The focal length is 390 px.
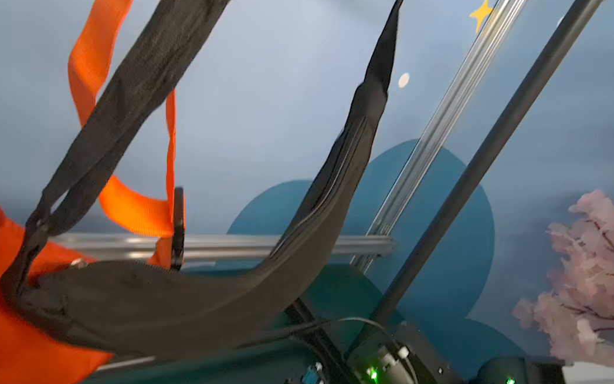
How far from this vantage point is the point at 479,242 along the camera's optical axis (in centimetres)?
82.9

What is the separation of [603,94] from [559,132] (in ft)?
0.258

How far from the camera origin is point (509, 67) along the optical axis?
81.3 cm

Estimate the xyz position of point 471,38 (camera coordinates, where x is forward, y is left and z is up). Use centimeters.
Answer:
(82.3, -31.2, 27.4)

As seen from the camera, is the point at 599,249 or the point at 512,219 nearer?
the point at 599,249

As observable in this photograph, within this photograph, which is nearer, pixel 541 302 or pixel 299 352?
pixel 299 352

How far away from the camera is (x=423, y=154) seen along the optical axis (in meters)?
0.898

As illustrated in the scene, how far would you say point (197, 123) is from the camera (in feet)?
1.800

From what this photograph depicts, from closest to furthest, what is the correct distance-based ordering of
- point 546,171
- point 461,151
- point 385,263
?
1. point 546,171
2. point 461,151
3. point 385,263

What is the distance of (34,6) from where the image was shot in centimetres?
36.8

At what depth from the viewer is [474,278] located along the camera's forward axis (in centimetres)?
83.1

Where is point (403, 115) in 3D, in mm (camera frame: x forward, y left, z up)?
(827, -188, 138)

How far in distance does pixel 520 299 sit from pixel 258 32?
64.8 cm

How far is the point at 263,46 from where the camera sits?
1.806 feet

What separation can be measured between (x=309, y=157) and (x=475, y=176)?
0.302 metres

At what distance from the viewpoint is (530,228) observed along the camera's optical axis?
0.773 meters

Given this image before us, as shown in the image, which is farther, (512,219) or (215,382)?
(512,219)

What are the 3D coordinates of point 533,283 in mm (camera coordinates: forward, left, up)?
(764, -411, -160)

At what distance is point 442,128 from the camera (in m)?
0.878

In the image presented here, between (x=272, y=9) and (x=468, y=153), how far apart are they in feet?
1.686

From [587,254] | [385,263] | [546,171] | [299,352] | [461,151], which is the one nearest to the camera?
[299,352]

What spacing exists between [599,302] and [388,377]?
1.515 feet

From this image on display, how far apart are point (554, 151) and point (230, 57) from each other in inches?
23.41
